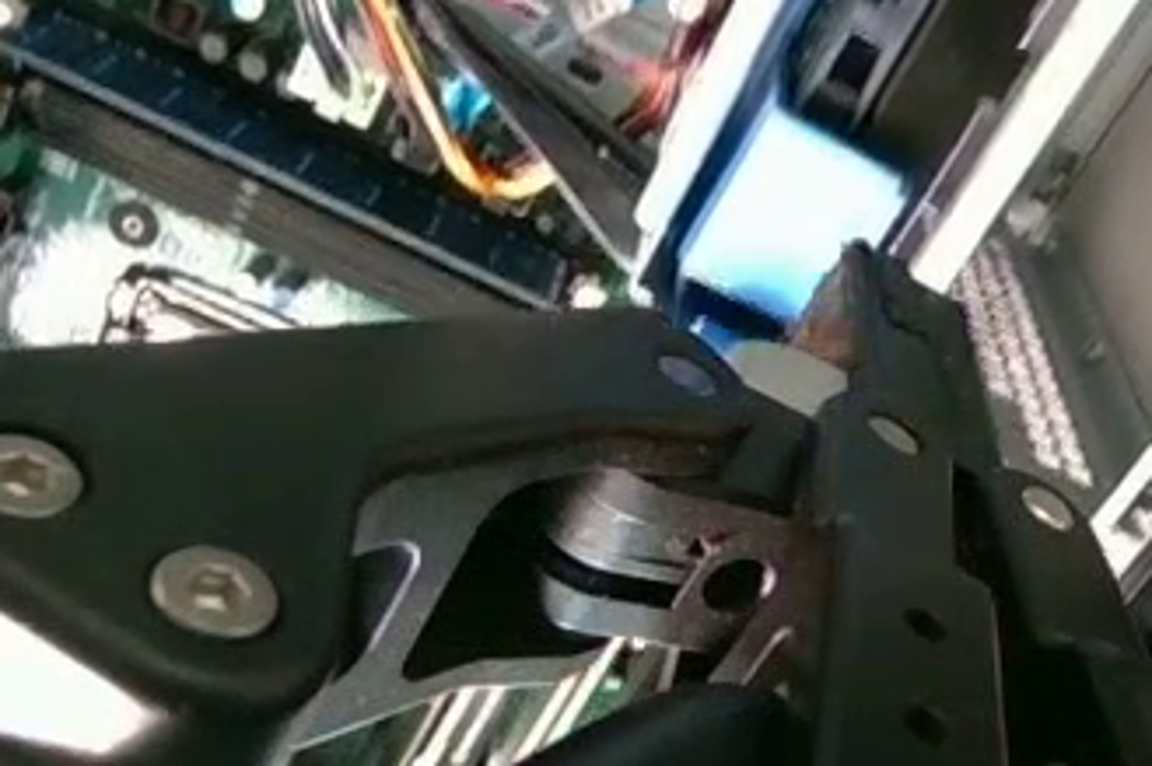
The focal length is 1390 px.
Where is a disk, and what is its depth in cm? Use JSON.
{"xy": [789, 180], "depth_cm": 18.7}
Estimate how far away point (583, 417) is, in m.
0.103
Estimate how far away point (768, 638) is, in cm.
9.8
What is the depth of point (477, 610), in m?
0.108
